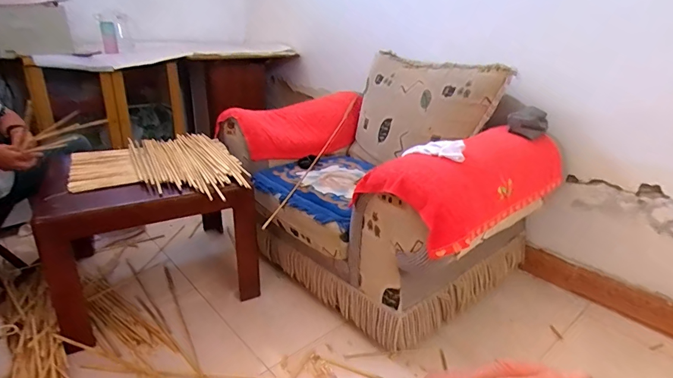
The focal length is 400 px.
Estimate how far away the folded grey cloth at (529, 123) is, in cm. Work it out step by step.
Edge pixels: (506, 123), (548, 123)
True size ≈ 13.0 cm
Apparent size = 548 - 506 = 42 px
Distance = focal length * true size / apparent size = 400 * 13.0 / 42 = 123.8 cm
